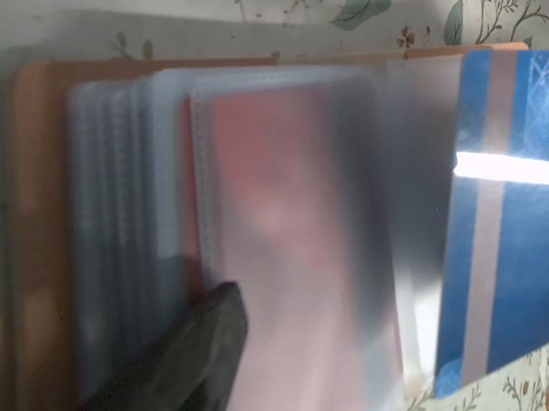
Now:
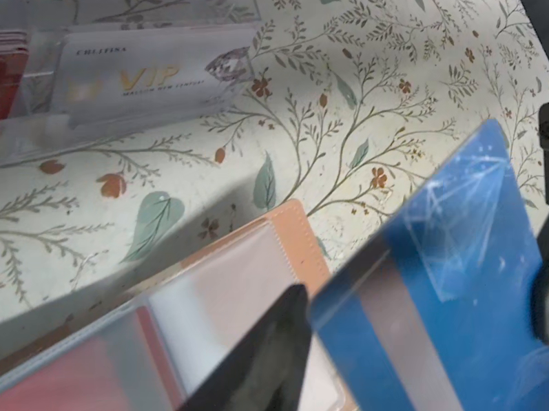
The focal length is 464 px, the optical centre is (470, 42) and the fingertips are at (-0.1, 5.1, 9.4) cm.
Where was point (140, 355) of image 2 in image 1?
[349, 136]
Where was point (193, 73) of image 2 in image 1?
out of view
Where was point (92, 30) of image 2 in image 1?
out of view
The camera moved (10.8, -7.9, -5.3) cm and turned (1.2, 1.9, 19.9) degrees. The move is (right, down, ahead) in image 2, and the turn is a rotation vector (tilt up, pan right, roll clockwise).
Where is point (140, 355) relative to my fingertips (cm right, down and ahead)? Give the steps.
Same point in image 1: (349, 136)
Lens distortion: small
Corrected for the turn = (349, 136) rotated by (-1.2, -1.9, -19.9) degrees = (374, 186)
Disparity in x = 374 - 140 = 234 px
Pixels from centre = 374 - 470 = -96 px
Depth = (focal length * move right - pixels from centre * move ahead) / disparity = (464 * 10.8 - (-96) * (-5.3)) / 234 = (5011.2 - 508.8) / 234 = 4502.4 / 234 = 19.2 cm
Right of the camera: about -13.7 cm
Down from the camera: about 12.1 cm
From the fingertips = (right, down, depth) - fingertips = (-13.7, 12.1, 19.2) - (-0.1, 5.1, 9.4) = (-13.6, 7.0, 9.8) cm
Between the fingers? no
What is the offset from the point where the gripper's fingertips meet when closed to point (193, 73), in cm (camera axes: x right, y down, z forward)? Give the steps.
Same point in image 1: out of view, so can't triangulate
Depth by eye: about 24.5 cm
Right of the camera = (x - centre x) * depth / focal length = (193 - 470) * 24.5 / 464 = -14.6 cm
Down from the camera = (y - centre y) * depth / focal length = (73 - 42) * 24.5 / 464 = 1.6 cm
From the fingertips = (right, down, depth) - fingertips = (-14.6, 1.6, 24.5) - (-0.1, 5.1, 9.4) = (-14.5, -3.5, 15.1) cm
Between the fingers? no
